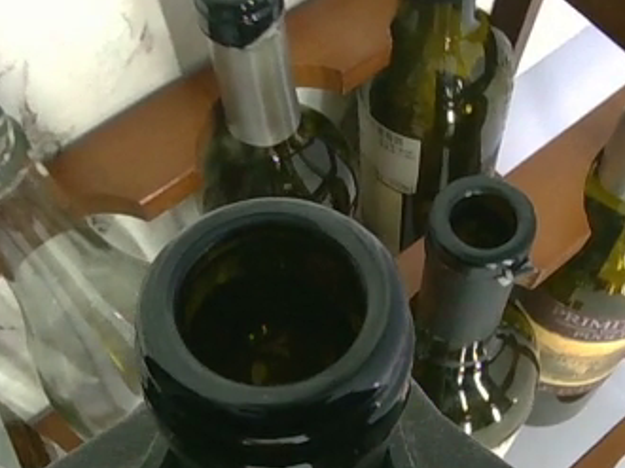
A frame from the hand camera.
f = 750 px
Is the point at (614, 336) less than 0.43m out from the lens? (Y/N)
Y
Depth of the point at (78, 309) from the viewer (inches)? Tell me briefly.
In camera coordinates, the point at (78, 309) has a depth of 11in.
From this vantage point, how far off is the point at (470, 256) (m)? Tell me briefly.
The distance from the camera to the point at (470, 256) is 0.19m.
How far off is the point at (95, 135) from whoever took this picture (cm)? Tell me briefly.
Seen from the camera, the point at (95, 135) lies at a depth of 29cm.
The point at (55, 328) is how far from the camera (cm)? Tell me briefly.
Relative to the camera, the point at (55, 328) sits at a depth of 29cm.
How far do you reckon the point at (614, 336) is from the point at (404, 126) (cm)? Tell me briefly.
From the point at (614, 336) to the point at (404, 126) it is 14cm.
